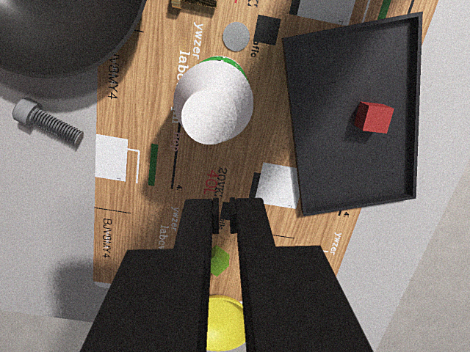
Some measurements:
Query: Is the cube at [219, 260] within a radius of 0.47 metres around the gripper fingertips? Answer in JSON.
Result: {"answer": true}
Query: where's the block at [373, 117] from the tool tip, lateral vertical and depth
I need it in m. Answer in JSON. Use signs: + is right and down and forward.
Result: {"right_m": 0.138, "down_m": -0.002, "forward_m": 0.170}
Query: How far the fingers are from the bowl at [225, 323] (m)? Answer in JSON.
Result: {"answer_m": 0.336}
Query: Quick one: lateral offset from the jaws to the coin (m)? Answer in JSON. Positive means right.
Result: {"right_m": 0.013}
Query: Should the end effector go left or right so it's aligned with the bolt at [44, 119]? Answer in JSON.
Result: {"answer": "left"}
